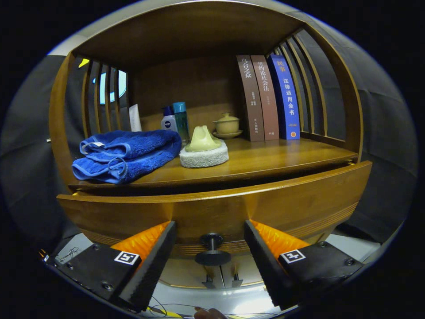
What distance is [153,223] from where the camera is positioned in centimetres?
12.9

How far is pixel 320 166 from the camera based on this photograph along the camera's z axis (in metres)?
0.156

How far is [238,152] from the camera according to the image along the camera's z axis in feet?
0.829

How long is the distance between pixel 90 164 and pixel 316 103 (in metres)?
0.478

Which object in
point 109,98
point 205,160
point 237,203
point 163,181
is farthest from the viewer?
point 109,98

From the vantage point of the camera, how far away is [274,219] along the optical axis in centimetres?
13.0

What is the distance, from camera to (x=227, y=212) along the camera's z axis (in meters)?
0.126

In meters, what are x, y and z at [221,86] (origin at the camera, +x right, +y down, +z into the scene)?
(0.034, -0.290, 0.443)

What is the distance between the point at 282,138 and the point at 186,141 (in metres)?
0.269

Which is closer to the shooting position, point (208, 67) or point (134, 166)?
point (134, 166)

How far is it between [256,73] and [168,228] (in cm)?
38.7

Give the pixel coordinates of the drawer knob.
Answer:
[212, 250]

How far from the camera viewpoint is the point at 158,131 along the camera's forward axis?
0.264 metres

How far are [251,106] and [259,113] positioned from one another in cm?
2.7

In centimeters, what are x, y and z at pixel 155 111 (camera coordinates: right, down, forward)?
(-20.2, -20.1, 46.5)

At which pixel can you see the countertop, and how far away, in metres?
[278, 159], 0.189 metres

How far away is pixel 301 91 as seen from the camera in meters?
0.304

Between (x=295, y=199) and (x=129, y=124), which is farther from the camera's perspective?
(x=129, y=124)

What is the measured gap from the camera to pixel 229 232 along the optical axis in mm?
131
